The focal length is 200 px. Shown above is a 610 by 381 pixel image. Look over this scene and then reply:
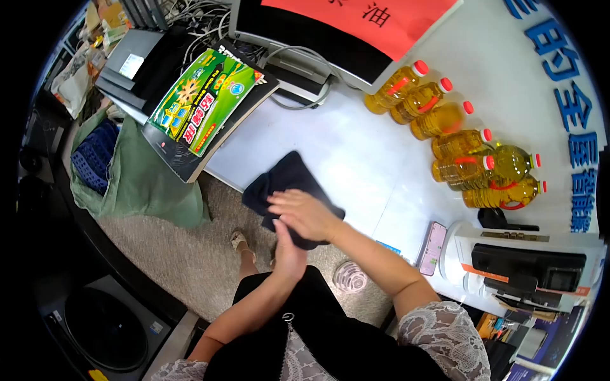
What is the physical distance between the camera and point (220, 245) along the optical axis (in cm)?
112.7

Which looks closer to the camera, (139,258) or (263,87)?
(263,87)

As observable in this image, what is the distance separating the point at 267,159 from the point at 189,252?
1.105 meters

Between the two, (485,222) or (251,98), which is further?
(485,222)

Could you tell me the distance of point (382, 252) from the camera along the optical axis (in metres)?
0.341

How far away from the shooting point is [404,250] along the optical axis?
480mm

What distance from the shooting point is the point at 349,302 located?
1279 mm

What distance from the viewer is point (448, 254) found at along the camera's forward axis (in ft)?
1.594

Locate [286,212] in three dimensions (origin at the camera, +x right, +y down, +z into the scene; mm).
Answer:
(-53, 31, 365)

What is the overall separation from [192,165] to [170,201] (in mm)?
621

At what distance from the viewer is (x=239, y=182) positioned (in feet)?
1.275

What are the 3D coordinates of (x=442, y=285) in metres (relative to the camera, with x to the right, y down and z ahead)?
(0.416, 0.291, 0.489)

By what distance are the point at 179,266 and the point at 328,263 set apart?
1.064 m

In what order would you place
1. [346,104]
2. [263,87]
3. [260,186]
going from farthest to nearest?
[346,104] → [260,186] → [263,87]

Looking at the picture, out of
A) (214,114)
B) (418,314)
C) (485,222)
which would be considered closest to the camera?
(418,314)

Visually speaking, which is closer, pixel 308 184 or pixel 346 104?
pixel 308 184

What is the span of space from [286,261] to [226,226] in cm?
96.7

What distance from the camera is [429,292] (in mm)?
284

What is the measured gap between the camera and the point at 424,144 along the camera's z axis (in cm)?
51.0

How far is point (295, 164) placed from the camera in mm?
413

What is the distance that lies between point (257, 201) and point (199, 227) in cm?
99.0

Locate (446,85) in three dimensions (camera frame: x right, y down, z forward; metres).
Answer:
(0.281, -0.236, 0.298)

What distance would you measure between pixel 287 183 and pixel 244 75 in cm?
23.4
